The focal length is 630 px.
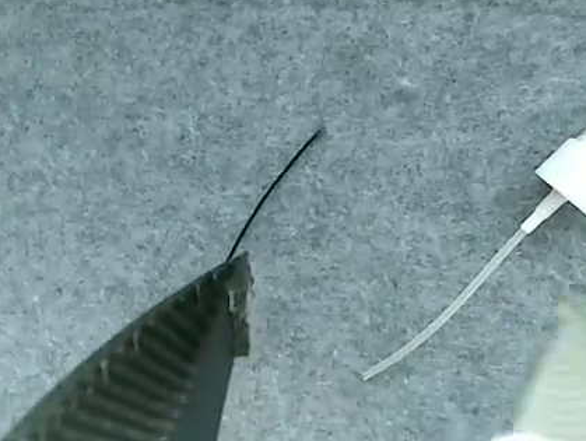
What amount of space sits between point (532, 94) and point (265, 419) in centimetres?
17.4

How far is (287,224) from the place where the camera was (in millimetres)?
261

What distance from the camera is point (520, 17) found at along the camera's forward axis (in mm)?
220

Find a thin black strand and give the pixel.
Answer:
(269, 191)

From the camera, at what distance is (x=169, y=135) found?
0.871 ft

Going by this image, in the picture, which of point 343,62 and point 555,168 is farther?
point 343,62

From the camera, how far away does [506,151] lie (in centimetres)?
23.2

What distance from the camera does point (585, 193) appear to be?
20.9 centimetres

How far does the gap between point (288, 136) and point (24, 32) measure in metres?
0.129

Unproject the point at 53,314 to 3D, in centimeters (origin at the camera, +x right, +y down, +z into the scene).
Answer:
(-11.5, 4.5, 30.3)

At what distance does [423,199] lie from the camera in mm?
244

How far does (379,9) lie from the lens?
9.10 inches

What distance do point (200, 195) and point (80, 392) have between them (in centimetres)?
17.9

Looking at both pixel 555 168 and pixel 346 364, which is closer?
pixel 555 168

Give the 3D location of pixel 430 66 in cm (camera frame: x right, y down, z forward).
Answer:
(5.0, -5.6, 23.1)

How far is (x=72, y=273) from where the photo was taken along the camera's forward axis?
295 mm

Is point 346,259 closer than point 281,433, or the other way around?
point 346,259

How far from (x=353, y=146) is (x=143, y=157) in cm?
9.2
